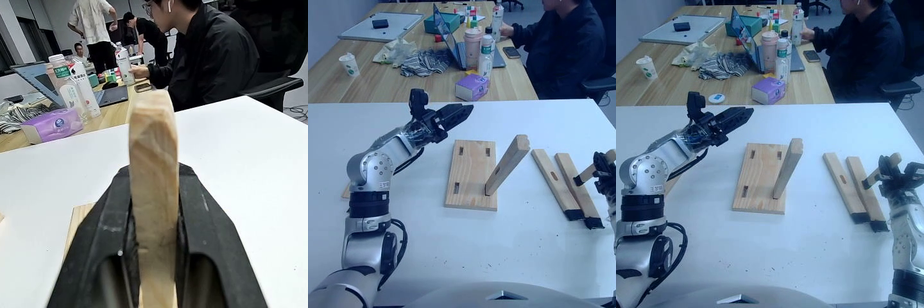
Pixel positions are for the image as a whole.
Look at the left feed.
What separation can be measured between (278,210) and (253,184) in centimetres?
4.3

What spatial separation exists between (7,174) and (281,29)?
1092 mm

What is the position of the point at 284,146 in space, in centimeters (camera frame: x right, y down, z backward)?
(19.2, -1.1, -29.1)

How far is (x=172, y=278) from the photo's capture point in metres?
0.07

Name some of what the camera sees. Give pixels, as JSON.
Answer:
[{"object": "wooden stick", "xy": [152, 123]}]

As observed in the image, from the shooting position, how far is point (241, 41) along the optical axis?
69.1cm

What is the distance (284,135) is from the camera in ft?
1.04

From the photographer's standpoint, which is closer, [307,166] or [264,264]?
[264,264]

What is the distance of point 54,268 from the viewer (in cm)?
18.6

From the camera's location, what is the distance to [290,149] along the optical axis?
0.922ft

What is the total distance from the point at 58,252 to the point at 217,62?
0.72 m

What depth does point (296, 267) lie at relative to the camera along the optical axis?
0.15 m

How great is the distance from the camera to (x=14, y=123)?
0.78 metres

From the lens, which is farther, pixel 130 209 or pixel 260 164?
pixel 260 164

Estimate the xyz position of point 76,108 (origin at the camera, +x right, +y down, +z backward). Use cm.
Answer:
(-23.8, -14.1, -60.4)

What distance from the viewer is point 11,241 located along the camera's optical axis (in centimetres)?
22.7

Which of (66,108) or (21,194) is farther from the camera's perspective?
(66,108)

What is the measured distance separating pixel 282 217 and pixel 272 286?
0.228 feet
